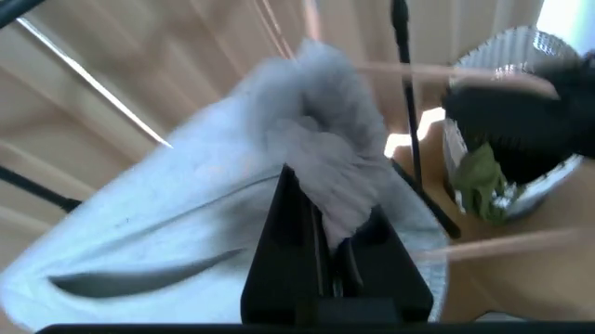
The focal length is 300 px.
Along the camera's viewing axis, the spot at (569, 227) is 974 mm out.
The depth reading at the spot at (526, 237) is 1009 mm.
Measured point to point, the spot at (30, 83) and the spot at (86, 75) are 114 mm apart.
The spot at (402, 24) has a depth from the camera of 594 mm.
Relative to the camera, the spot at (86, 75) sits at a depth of 691 mm.
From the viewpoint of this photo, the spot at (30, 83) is 668 mm away.
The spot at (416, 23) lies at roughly 966 mm from the camera.
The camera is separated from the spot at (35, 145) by 740 mm.
